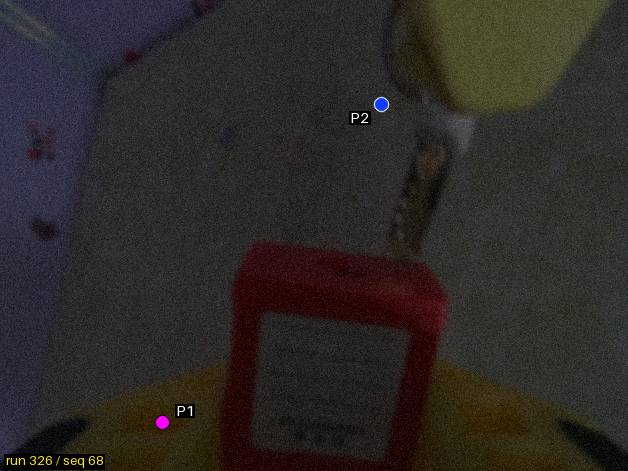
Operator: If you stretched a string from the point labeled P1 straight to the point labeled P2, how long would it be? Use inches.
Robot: 13.1 inches.
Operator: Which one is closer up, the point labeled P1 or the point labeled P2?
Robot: The point labeled P1.
